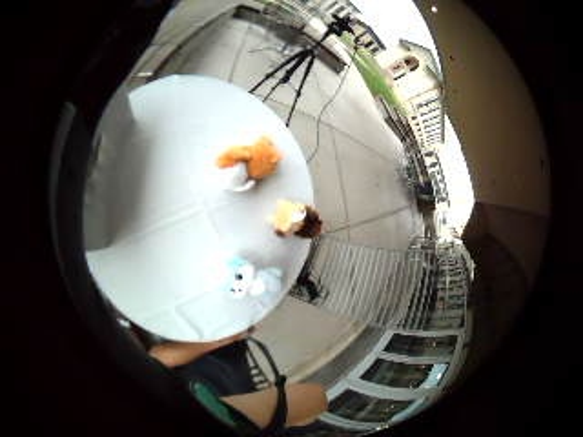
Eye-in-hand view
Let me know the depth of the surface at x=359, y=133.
Roughly 220.0 centimetres

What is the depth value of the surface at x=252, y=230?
Roughly 35.3 centimetres

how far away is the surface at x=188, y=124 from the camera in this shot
Roughly 26.0 centimetres

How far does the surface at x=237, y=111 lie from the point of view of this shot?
Roughly 33.4 centimetres

